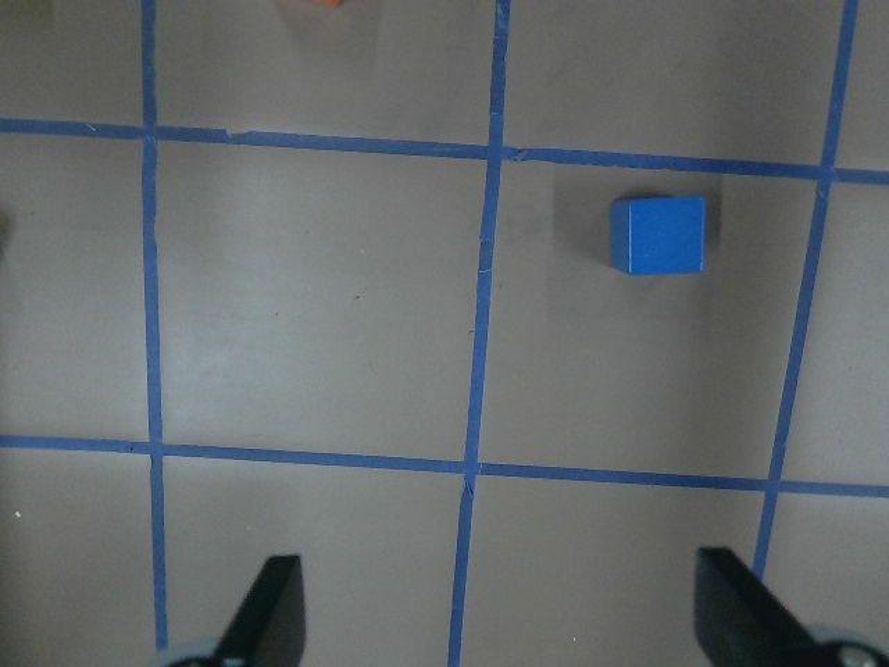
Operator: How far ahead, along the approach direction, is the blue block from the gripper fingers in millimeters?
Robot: 267
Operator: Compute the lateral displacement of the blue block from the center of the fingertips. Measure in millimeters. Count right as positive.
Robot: 120
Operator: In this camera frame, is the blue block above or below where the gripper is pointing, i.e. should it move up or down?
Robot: up
